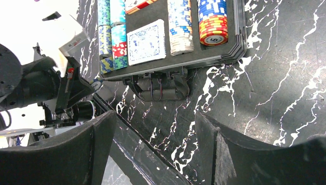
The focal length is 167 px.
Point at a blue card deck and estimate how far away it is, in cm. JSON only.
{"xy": [147, 42], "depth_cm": 30.4}
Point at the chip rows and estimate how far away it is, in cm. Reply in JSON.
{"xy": [180, 27], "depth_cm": 25.1}
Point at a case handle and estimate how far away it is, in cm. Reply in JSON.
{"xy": [161, 88], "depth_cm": 33.3}
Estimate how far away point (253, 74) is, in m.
0.251
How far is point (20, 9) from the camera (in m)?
0.524
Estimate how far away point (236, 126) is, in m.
0.268
